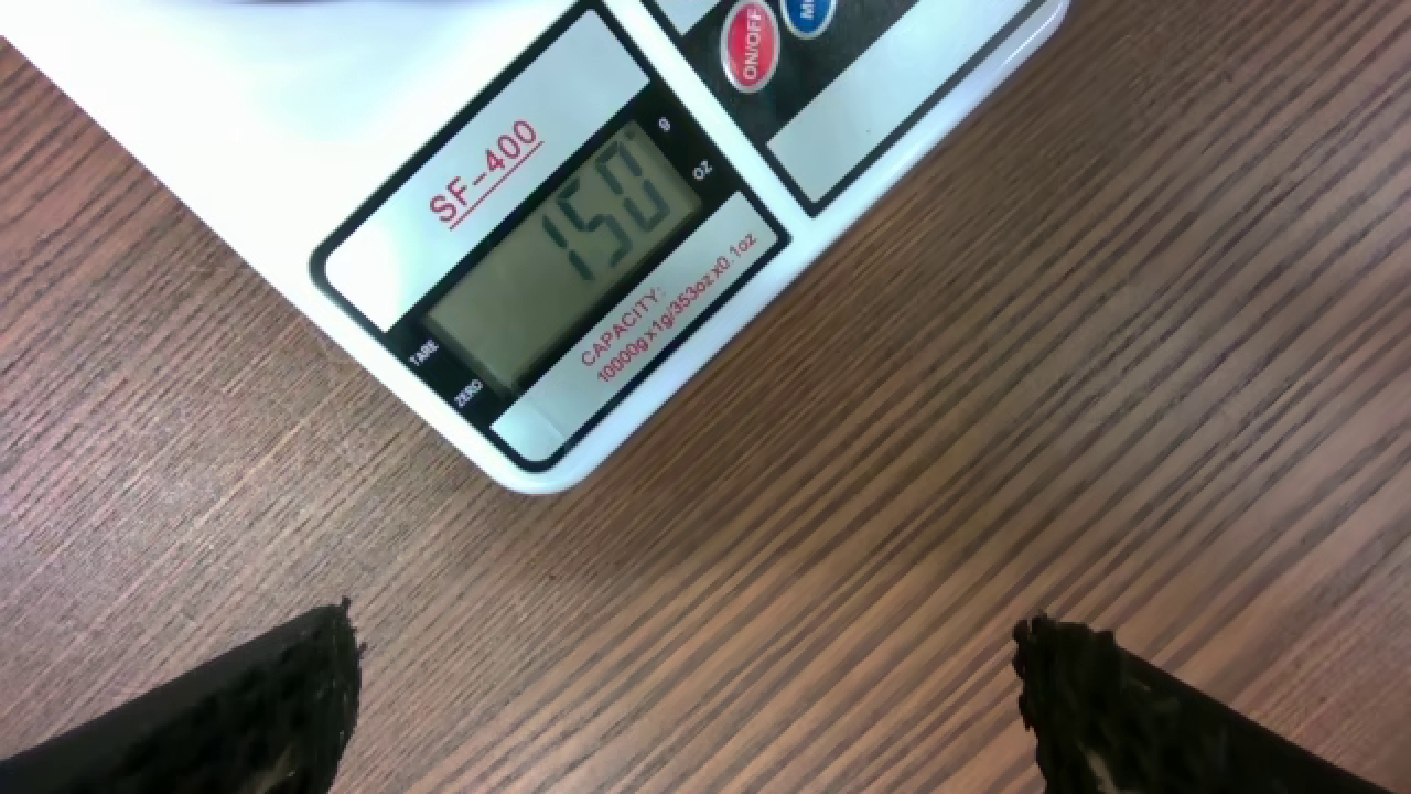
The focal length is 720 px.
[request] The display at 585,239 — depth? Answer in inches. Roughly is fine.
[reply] The display at 585,239 sits about 5in away.
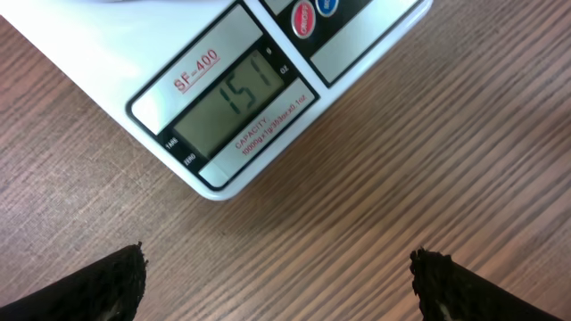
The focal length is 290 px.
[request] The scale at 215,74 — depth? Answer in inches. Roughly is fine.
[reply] The scale at 215,74 sits about 5in away.
